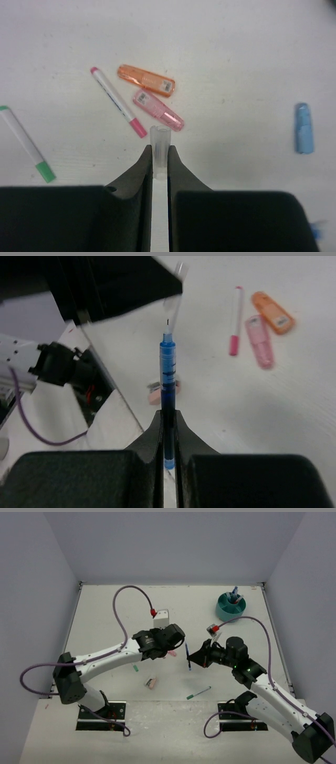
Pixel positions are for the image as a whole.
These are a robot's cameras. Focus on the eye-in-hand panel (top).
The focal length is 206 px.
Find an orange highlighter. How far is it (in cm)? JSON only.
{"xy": [145, 80], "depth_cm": 29.4}
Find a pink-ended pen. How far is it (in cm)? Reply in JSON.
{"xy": [119, 103], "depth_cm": 29.4}
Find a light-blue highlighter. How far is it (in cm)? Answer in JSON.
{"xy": [304, 128], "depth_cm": 33.3}
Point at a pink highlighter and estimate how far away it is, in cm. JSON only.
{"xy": [157, 109], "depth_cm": 29.7}
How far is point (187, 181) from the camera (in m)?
0.087
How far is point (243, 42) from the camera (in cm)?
32.5
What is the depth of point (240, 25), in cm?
32.4
